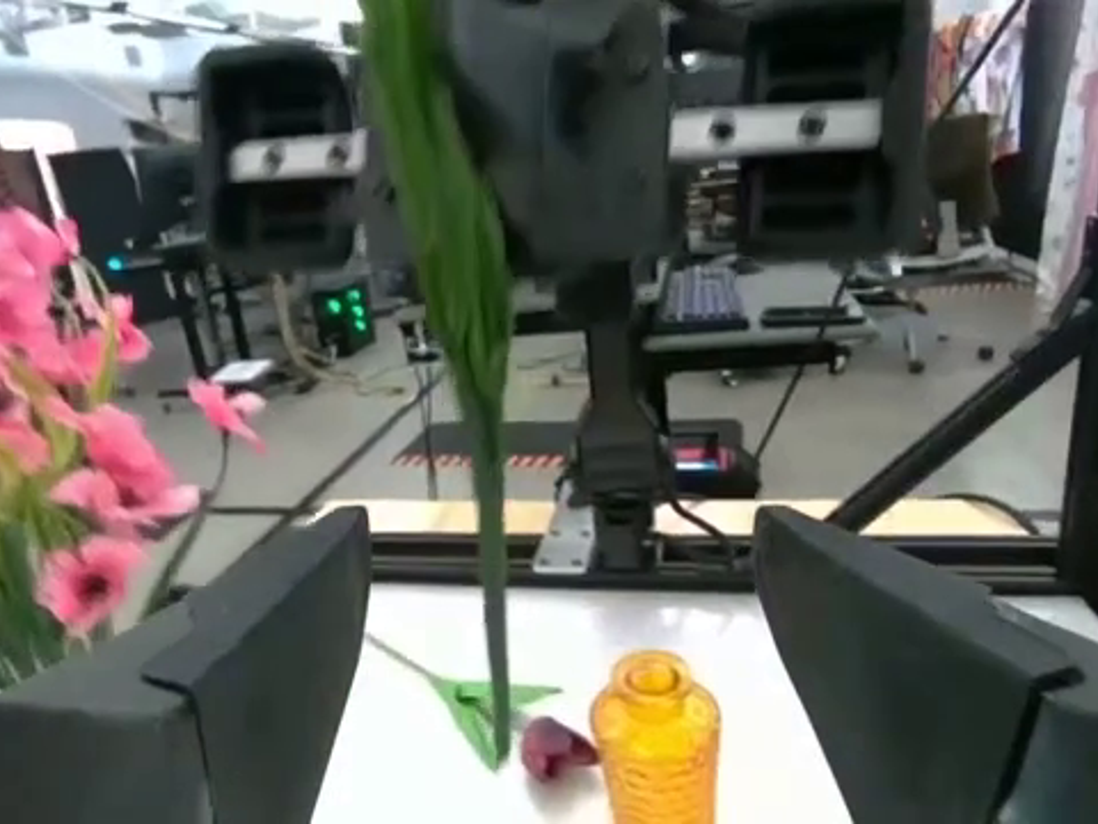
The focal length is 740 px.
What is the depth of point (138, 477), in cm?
20.1
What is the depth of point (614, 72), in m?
0.170
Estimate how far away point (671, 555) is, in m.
0.699
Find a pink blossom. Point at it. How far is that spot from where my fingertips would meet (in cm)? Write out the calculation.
Where the fingertips would meet: at (573, 549), depth ≈ 11.0 cm
Pink blossom: at (90, 571), depth ≈ 21.1 cm
Ahead = object depth - fingertip depth = 21.1 - 11.0 = 10.1 cm
Right of the fingertips ≈ -12.9 cm
Down from the fingertips ≈ 2.4 cm
Distance = √(ahead² + right² + down²) = √(10.1² + (-12.9)² + 2.4²) = 16.6 cm
